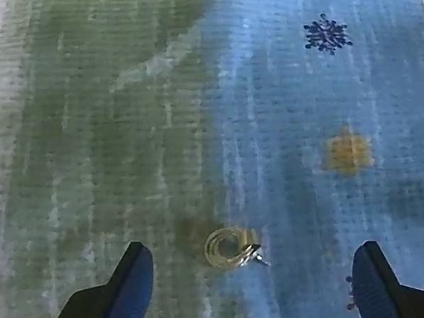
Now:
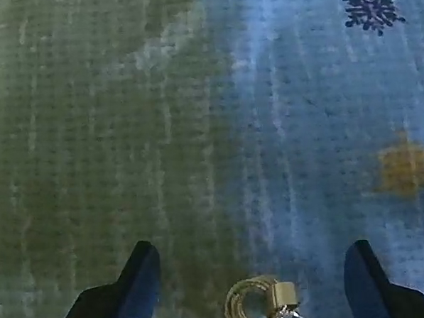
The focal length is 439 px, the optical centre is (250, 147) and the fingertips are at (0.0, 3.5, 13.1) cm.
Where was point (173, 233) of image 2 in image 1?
[169, 193]
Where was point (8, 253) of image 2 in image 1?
[40, 202]
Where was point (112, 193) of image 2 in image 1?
[124, 162]
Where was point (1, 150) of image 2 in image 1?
[39, 128]
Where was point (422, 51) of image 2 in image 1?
[366, 67]
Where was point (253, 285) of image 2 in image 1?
[227, 233]
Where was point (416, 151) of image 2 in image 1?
[357, 140]
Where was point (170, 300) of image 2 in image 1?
[163, 240]
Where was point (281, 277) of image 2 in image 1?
[248, 229]
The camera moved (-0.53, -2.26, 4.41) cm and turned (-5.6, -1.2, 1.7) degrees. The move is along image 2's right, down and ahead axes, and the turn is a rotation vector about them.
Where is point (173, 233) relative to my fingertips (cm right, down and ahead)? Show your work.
Same point in image 1: (169, 193)
Lens distortion: small
With the camera's turn undone = (169, 193) rotated by (5.6, 1.2, -1.7) degrees = (180, 152)
Disparity in y = 152 - 233 = -81 px
Pixels from centre = 152 - 147 = 5 px
Depth = (focal length * move down - pixels from centre * move ahead) / disparity = (439 * (-2.26) - 5 * 4.41) / (-81) = (-992.14 - 22.05) / (-81) = -1014.19 / (-81) = 12.5 cm
Right of the camera = (x - centre x) * depth / focal length = (173 - 250) * 12.5 / 439 = -2.2 cm
Down from the camera = (y - centre y) * depth / focal length = (233 - 147) * 12.5 / 439 = 2.4 cm
Offset = (right, down, depth) - fingertips = (-2.2, 2.4, 12.5) - (0.0, 3.5, 13.1) = (-2.2, -1.1, -0.6) cm
Between the fingers? maybe
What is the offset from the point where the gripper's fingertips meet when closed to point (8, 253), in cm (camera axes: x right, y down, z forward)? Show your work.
Same point in image 1: (40, 202)
Lens distortion: significant, but it mostly cancels in the depth
With the camera's turn undone = (40, 202) rotated by (5.6, 1.2, -1.7) degrees = (54, 164)
Disparity in y = 164 - 253 = -89 px
Pixels from centre = 164 - 147 = 17 px
Depth = (focal length * move down - pixels from centre * move ahead) / disparity = (439 * (-2.26) - 17 * 4.41) / (-89) = (-992.14 - 74.97) / (-89) = -1067.11 / (-89) = 12.0 cm
Right of the camera: about -7.6 cm
Down from the camera: about 3.3 cm
Offset = (right, down, depth) - fingertips = (-7.6, 3.3, 12.0) - (0.0, 3.5, 13.1) = (-7.6, -0.2, -1.1) cm
Between the fingers? no
